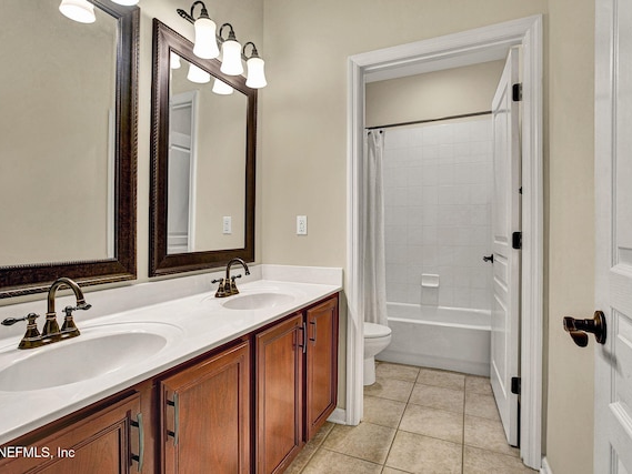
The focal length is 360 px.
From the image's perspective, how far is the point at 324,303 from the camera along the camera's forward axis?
1.88 meters

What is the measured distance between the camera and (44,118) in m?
1.17

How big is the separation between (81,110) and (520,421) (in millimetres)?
2435

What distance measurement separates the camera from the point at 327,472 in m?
1.66

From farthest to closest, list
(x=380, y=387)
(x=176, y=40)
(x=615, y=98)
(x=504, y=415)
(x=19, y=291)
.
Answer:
(x=380, y=387)
(x=504, y=415)
(x=176, y=40)
(x=19, y=291)
(x=615, y=98)

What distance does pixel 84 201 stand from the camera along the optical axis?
4.26 feet

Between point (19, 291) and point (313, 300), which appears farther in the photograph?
point (313, 300)

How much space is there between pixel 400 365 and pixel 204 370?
2.28 meters

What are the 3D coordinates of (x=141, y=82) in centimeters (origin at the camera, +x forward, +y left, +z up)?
(149, 73, 64)

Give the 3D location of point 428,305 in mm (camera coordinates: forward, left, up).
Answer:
(3422, -1049, -647)

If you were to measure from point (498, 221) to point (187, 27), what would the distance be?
2.03 m

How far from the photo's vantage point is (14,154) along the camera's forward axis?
1094 millimetres

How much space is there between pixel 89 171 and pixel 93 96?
0.92 feet

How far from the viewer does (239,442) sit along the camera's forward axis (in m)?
1.23

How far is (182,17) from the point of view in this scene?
1664mm

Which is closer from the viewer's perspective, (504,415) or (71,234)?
(71,234)

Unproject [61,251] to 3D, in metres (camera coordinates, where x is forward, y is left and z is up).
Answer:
(1.22, 0.88, -0.05)

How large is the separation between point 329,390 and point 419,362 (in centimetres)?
126

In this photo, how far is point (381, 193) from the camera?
3.02 meters

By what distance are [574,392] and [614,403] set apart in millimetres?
695

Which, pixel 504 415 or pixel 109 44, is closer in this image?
pixel 109 44

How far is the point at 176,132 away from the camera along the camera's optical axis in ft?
5.52

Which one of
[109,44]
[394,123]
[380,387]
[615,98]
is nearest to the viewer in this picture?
[615,98]
